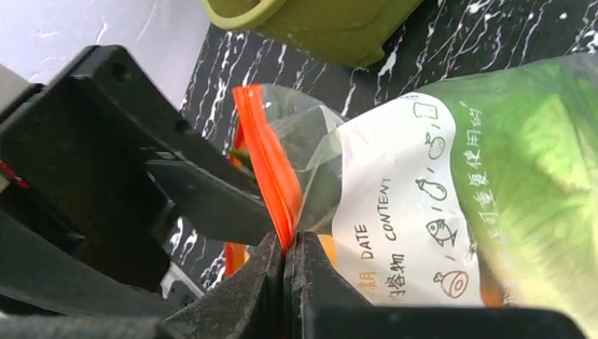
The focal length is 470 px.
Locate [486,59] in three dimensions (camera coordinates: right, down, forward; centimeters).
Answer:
(16.9, -9.8, 41.8)

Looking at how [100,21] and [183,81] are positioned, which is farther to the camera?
[183,81]

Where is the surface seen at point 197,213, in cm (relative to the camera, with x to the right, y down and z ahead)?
(-4.8, 2.1, 22.1)

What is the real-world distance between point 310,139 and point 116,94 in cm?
7.8

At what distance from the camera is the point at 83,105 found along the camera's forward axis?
0.19 m

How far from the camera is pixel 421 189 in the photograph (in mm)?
167

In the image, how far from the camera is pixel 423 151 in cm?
17.3

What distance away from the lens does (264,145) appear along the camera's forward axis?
0.16 m

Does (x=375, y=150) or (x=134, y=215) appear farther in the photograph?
(x=134, y=215)

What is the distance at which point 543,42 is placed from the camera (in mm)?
386

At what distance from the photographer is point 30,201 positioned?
0.580 feet

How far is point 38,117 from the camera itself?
17.1 centimetres

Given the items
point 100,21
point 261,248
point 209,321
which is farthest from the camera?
point 100,21

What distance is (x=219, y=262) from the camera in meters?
0.62

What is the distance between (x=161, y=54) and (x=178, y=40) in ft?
0.12

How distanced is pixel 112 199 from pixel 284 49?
46.1cm

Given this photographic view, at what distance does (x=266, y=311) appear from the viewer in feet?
0.32

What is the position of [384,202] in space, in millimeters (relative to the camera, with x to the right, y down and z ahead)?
(30, 12, 162)

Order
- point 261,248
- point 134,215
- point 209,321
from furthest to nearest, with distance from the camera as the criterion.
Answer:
1. point 134,215
2. point 261,248
3. point 209,321

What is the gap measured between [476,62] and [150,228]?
33.3cm

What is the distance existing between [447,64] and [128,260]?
1.155 feet

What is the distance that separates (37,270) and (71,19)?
624 mm

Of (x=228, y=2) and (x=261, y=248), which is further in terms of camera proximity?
(x=228, y=2)
